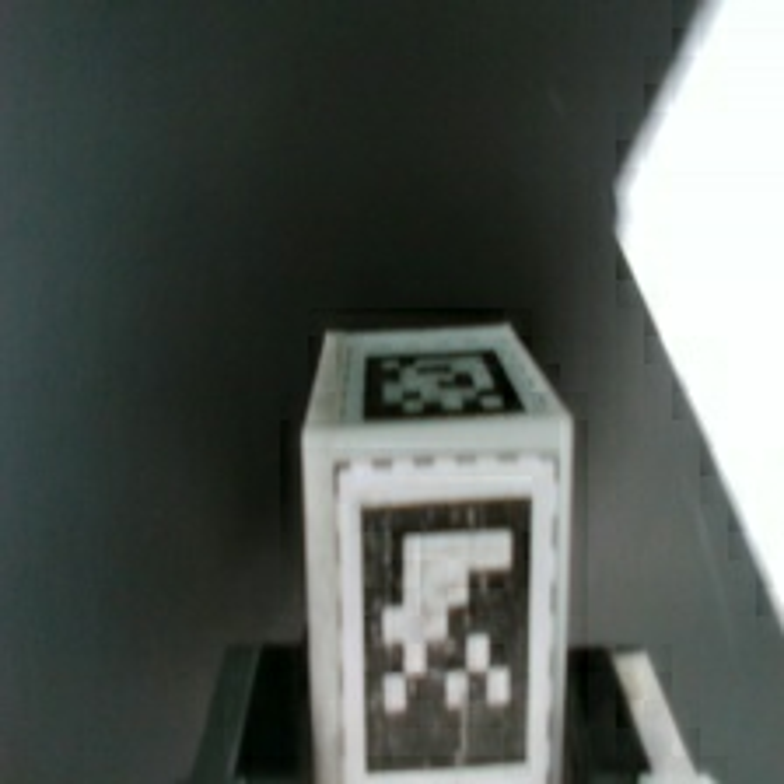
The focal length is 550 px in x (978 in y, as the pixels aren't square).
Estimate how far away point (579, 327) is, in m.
0.099
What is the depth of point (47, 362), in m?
0.085
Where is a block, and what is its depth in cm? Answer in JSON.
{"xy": [435, 467], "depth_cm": 5.8}
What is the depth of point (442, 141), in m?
0.091
